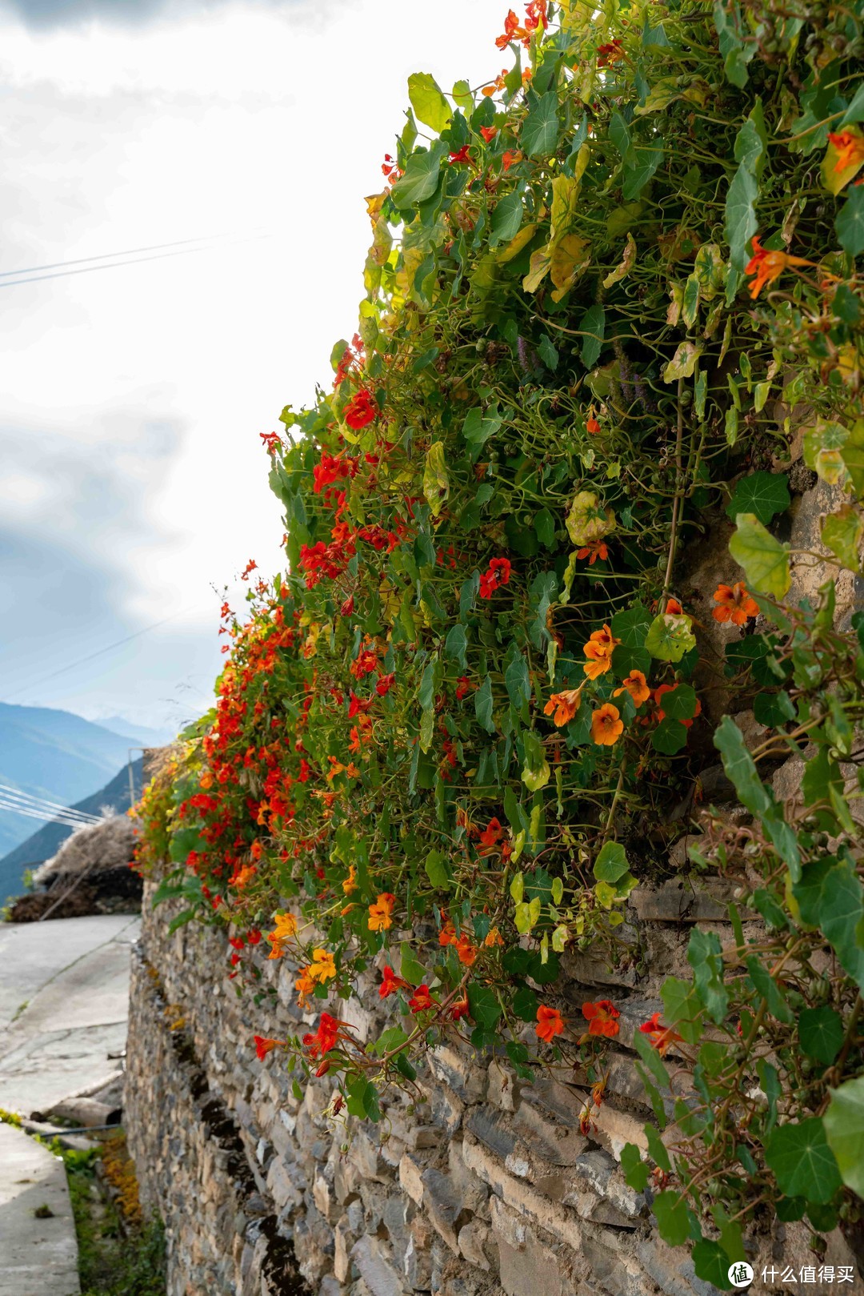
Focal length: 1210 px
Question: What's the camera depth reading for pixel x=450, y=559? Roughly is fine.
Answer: 1.6 m

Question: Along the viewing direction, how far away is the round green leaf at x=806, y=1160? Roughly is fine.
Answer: 1.0 m

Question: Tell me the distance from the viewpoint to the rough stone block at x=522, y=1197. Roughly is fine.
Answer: 1.5 m

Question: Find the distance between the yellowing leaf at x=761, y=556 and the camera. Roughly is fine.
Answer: 1.0 m

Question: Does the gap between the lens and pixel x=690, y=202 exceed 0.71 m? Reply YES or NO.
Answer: YES

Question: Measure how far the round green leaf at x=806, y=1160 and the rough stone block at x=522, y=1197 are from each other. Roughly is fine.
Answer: 0.6 m

